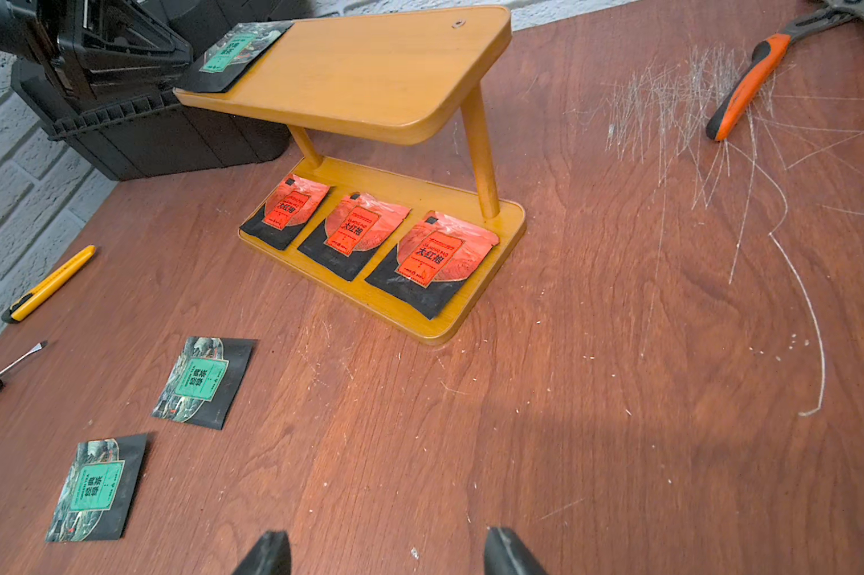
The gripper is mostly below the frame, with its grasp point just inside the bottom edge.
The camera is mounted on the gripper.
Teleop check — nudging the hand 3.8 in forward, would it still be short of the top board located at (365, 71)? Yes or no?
yes
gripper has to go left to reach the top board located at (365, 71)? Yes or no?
yes
